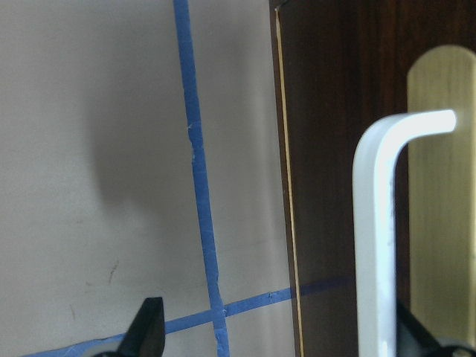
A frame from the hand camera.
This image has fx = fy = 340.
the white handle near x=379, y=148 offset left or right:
0.033 m to the right
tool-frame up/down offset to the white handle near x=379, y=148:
0.073 m up
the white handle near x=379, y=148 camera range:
0.110 m
